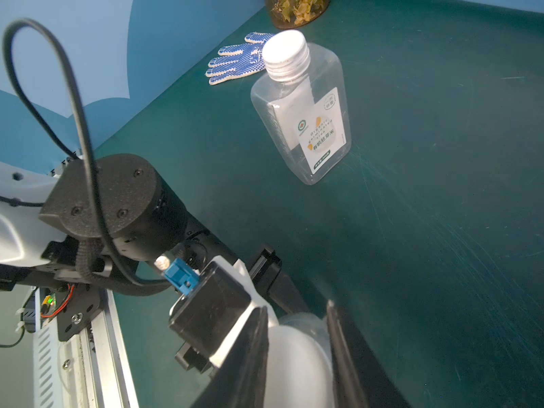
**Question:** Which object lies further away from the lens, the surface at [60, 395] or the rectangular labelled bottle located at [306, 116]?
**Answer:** surface at [60, 395]

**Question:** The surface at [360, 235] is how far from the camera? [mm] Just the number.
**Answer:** 263

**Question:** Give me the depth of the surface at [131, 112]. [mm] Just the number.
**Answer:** 592

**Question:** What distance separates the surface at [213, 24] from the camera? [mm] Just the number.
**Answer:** 569

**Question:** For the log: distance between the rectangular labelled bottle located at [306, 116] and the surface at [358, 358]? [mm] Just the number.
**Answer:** 208

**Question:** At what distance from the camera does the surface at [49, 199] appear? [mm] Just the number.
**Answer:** 169

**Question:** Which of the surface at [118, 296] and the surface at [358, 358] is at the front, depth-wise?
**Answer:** surface at [358, 358]

